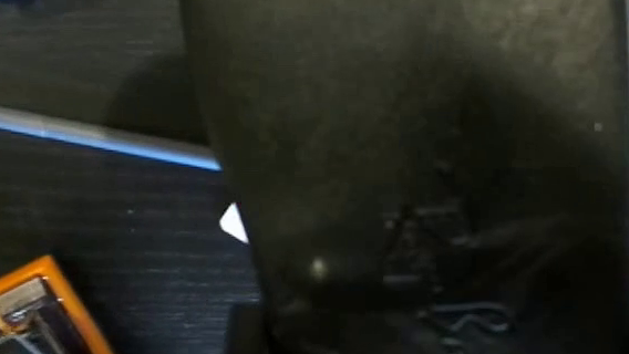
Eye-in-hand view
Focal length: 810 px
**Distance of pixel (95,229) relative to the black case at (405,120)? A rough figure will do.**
24cm.

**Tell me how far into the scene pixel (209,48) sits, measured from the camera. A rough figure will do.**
14cm.

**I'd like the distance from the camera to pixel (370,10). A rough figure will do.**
13cm.

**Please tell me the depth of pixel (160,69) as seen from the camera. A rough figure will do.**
33cm.

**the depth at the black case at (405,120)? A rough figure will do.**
14cm.

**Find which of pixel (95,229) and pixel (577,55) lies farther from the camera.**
Pixel (95,229).

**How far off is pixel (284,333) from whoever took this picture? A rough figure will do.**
15cm.

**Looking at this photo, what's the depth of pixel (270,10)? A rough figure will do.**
13cm.

